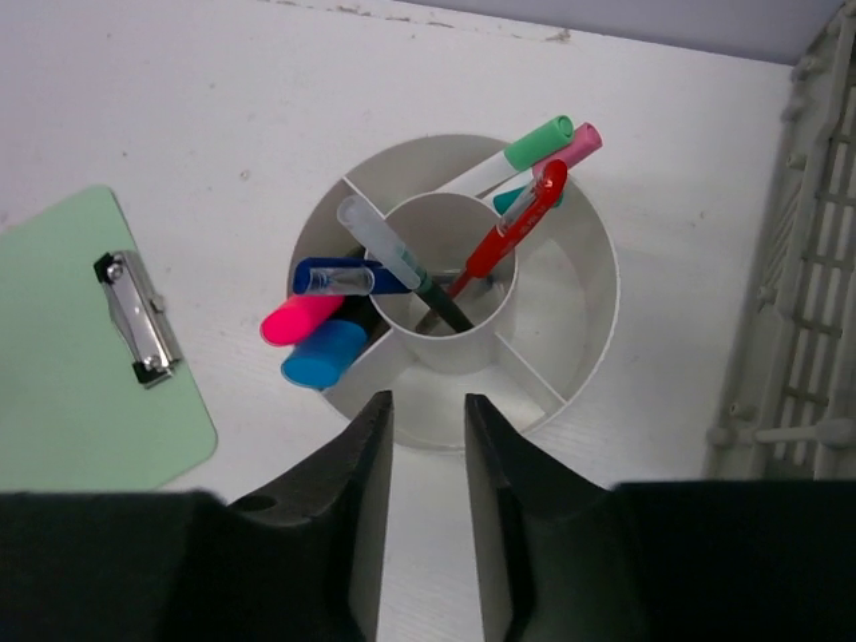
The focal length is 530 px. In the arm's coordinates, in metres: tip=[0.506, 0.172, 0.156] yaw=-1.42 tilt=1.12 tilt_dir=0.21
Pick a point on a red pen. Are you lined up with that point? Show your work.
Red pen: at (515, 229)
Going straight down, the gripper lands at: (465, 441)
Offset right in the image ≈ 0.028 m
Offset up in the image ≈ 0.066 m
Image right, in the arm's axes = (cos(yaw), sin(yaw)) = (cos(-1.42), sin(-1.42)) = (0.150, -0.989)
Image up, in the arm's axes = (-sin(yaw), cos(yaw)) = (0.989, 0.150)
Move = offset right × image right + offset up × image up = 0.028 × (0.150, -0.989) + 0.066 × (0.989, 0.150) = (0.069, -0.018) m
New position = tip + move = (0.506, 0.172) + (0.069, -0.018) = (0.575, 0.154) m
Distance to move = √(0.069² + (-0.018)²) = 0.071 m
Lined up (within 0.02 m)? 0.071 ≥ 0.02, so no
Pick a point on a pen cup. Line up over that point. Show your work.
Pen cup: at (567, 343)
Going straight down, the gripper lands at: (465, 441)
Offset right in the image ≈ 0.061 m
Offset up in the image ≈ 0.054 m
Image right, in the arm's axes = (cos(yaw), sin(yaw)) = (cos(-1.42), sin(-1.42)) = (0.150, -0.989)
Image up, in the arm's axes = (-sin(yaw), cos(yaw)) = (0.989, 0.150)
Move = offset right × image right + offset up × image up = 0.061 × (0.150, -0.989) + 0.054 × (0.989, 0.150) = (0.063, -0.052) m
New position = tip + move = (0.506, 0.172) + (0.063, -0.052) = (0.569, 0.120) m
Distance to move = √(0.063² + (-0.052)²) = 0.082 m
Lined up before the move (within 0.02 m)? 0.082 ≥ 0.02, so no
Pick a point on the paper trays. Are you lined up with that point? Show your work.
Paper trays: at (788, 266)
Going straight down, the gripper lands at: (465, 441)
Offset right in the image ≈ 0.170 m
Offset up in the image ≈ 0.081 m
Image right, in the arm's axes = (cos(yaw), sin(yaw)) = (cos(-1.42), sin(-1.42)) = (0.150, -0.989)
Image up, in the arm's axes = (-sin(yaw), cos(yaw)) = (0.989, 0.150)
Move = offset right × image right + offset up × image up = 0.170 × (0.150, -0.989) + 0.081 × (0.989, 0.150) = (0.106, -0.156) m
New position = tip + move = (0.506, 0.172) + (0.106, -0.156) = (0.612, 0.016) m
Distance to move = √(0.106² + (-0.156)²) = 0.189 m
Lined up (within 0.02 m)? 0.189 ≥ 0.02, so no
